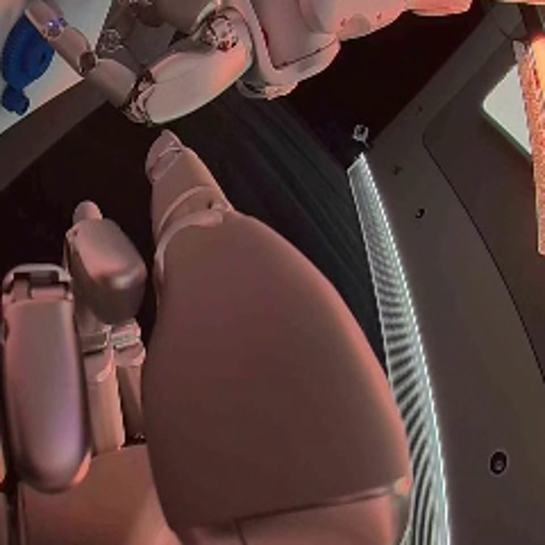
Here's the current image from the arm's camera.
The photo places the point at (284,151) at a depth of 1.95 meters.
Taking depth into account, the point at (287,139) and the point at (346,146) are 1.34 meters apart.
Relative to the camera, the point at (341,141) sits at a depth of 3.15 meters.
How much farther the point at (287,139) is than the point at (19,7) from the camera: 1.96 meters.
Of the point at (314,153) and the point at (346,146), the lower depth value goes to the point at (314,153).
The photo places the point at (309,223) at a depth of 1.79 meters.
